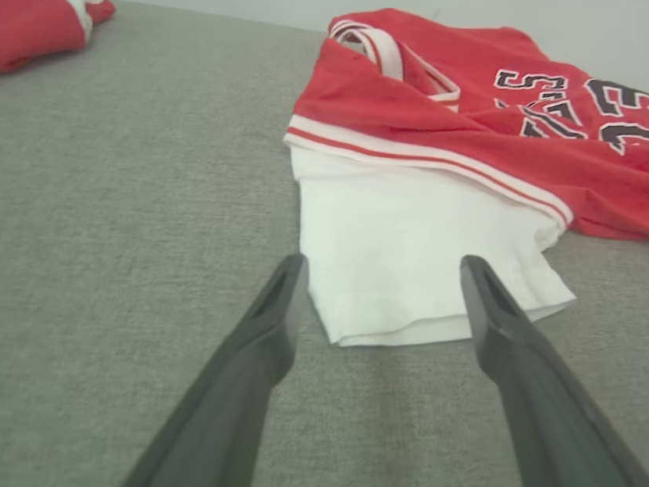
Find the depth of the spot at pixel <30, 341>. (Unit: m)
approx. 0.142 metres
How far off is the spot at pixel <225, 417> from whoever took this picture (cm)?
approx. 6.6 centimetres
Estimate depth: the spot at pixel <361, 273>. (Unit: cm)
approx. 16.5 centimetres
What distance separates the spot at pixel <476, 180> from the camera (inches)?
approx. 7.6 inches
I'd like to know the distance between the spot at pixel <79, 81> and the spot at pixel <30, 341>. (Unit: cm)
approx. 16.7 centimetres
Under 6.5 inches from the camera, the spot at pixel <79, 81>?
no
